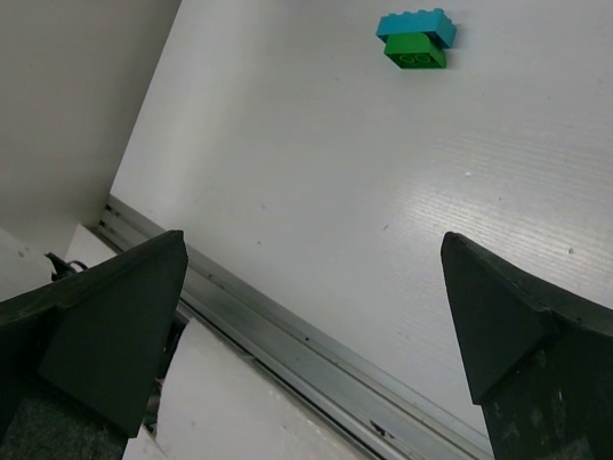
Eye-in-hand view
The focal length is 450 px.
To slide the green lego at pixel <412, 50> to the nearest side edge of the photo, which way should it move, left or right?
right
If this photo were printed on thin paper, held up to a light and viewed from the back, on which side would the green lego at pixel <412, 50> be: right or left?
left
In the picture, is moving to the teal lego at pixel <432, 23> from the centre a move towards or away from the right edge?
towards
